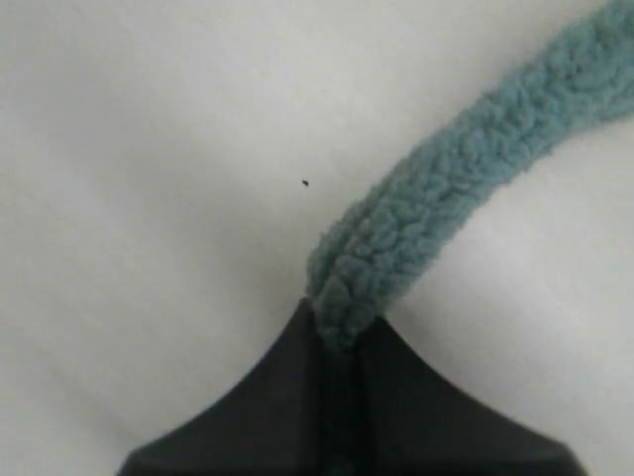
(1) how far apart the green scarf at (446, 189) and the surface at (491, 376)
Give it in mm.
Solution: 66 millimeters
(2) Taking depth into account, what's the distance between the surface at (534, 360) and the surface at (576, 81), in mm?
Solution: 82 millimeters
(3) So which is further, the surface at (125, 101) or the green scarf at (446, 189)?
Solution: the surface at (125, 101)
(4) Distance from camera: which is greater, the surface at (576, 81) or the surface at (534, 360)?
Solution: the surface at (534, 360)
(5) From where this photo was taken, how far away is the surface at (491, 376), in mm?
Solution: 150 millimeters
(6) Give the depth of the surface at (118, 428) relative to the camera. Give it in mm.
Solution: 161 millimeters
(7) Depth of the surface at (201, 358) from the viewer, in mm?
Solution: 156 millimeters
